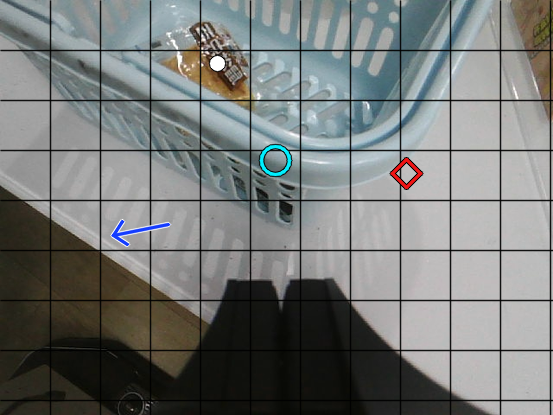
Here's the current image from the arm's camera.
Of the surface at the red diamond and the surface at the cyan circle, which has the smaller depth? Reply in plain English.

the surface at the cyan circle

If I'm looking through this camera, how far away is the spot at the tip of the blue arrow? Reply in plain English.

35.9 cm, roughly.

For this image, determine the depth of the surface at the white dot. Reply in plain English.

Around 35.8 cm.

